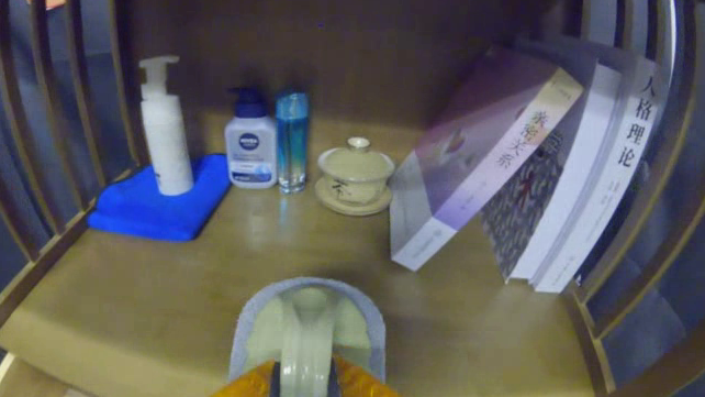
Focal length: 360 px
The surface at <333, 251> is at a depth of 34.2 centimeters.
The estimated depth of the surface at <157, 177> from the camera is 36.7 centimeters.
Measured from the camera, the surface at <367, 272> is 32.2 centimeters away.
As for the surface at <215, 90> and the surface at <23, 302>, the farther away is the surface at <215, 90>.
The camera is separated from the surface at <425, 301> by 29.5 centimeters.
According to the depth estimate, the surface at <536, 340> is 26.3 centimeters from the camera.
